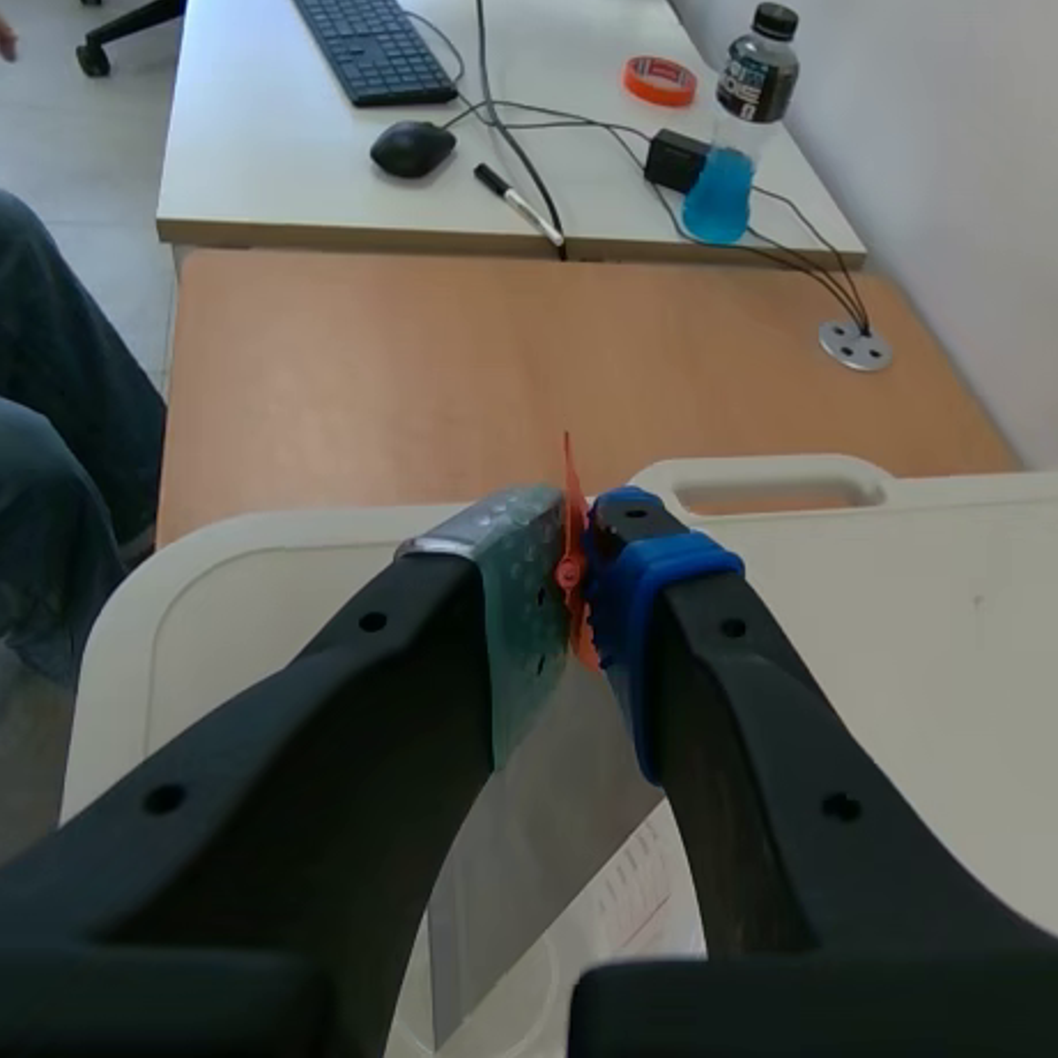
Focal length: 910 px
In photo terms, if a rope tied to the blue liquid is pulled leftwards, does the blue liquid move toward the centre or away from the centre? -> toward the centre
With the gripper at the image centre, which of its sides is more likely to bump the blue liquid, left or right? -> right
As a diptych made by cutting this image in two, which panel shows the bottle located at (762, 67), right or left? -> right
